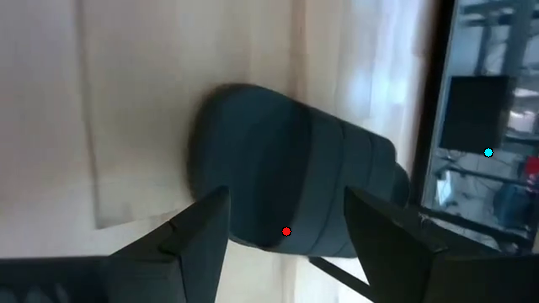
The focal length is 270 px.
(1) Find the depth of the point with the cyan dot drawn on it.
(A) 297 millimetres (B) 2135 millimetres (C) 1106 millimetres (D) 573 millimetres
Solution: (B) 2135 millimetres
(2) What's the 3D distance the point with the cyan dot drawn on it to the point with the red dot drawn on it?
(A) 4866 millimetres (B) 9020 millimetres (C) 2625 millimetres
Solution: (C) 2625 millimetres
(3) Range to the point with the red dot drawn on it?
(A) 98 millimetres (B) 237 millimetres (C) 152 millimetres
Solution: (C) 152 millimetres
